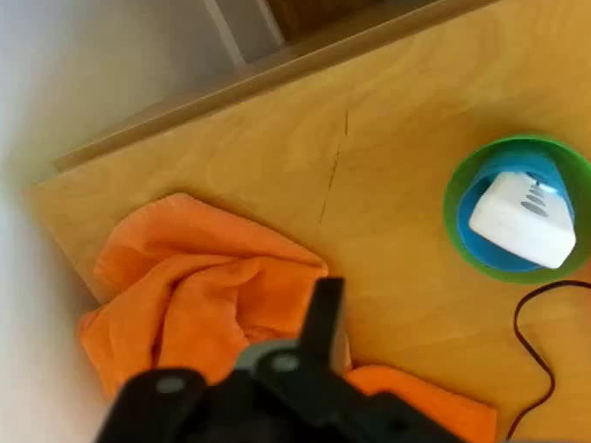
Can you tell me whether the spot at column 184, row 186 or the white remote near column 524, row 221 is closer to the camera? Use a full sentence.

Of the spot at column 184, row 186 and the white remote near column 524, row 221, the lower depth value goes to the white remote near column 524, row 221.

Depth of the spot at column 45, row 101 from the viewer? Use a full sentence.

From the look of it, the spot at column 45, row 101 is 792 mm from the camera.

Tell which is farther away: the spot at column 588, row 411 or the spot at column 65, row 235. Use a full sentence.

For the spot at column 588, row 411 versus the spot at column 65, row 235, the deeper object is the spot at column 65, row 235.

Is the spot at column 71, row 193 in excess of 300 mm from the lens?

Yes.

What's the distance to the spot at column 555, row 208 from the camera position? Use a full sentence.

The photo places the spot at column 555, row 208 at a depth of 368 mm.

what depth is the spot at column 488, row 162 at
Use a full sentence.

Measured from the camera, the spot at column 488, row 162 is 422 mm away.

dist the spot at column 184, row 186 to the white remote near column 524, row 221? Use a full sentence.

In the real scene, the spot at column 184, row 186 and the white remote near column 524, row 221 are separated by 334 mm, point to point.

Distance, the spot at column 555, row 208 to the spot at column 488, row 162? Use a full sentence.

The spot at column 555, row 208 and the spot at column 488, row 162 sit about 68 mm from each other.

